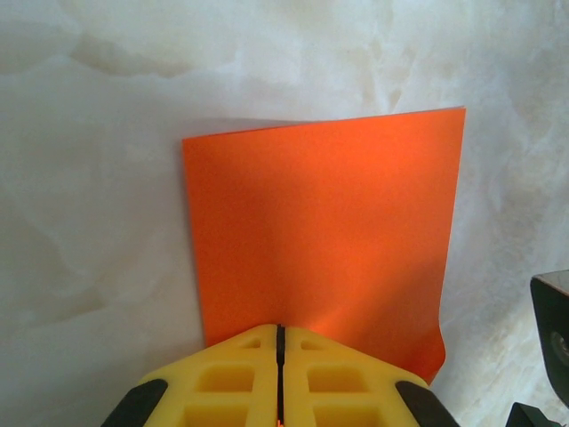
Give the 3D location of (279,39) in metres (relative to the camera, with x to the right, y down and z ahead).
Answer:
(0.000, -0.037, 0.074)

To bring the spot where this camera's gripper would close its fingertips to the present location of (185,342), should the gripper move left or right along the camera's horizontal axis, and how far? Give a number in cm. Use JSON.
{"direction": "left", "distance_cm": 2.2}

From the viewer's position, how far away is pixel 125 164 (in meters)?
0.06

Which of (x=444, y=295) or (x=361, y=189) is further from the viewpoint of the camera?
(x=444, y=295)

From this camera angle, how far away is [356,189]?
9.7 centimetres

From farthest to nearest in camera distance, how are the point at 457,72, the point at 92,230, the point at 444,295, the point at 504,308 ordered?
the point at 504,308, the point at 444,295, the point at 457,72, the point at 92,230

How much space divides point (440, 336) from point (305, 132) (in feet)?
0.37

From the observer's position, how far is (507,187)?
0.14 metres

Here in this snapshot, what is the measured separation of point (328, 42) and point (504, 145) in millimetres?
95

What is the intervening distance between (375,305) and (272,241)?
50 mm

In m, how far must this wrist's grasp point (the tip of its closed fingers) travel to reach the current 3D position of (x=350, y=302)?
0.03

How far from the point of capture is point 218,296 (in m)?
0.08

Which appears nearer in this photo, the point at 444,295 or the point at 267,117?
the point at 267,117

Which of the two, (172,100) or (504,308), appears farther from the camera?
(504,308)

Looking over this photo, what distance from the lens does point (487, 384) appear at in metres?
0.19

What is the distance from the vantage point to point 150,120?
2.54 inches

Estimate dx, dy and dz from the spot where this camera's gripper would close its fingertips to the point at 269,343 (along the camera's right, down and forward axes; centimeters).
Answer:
(-0.3, -0.5, -1.4)

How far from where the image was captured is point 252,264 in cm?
8.4

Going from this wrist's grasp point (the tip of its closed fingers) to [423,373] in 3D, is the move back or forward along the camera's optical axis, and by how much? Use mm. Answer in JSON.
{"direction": "forward", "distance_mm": 52}

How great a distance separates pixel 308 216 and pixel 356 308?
0.128ft

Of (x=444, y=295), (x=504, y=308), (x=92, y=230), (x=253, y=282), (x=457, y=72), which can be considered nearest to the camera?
(x=92, y=230)

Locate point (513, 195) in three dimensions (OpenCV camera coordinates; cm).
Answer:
(10.2, -0.9, 15.1)

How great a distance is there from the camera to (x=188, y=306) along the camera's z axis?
0.258ft

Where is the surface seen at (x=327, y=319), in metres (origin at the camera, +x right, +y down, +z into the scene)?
(0.015, 0.031, 0.104)

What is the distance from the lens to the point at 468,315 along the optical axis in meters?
0.16

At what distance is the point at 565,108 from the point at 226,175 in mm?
168
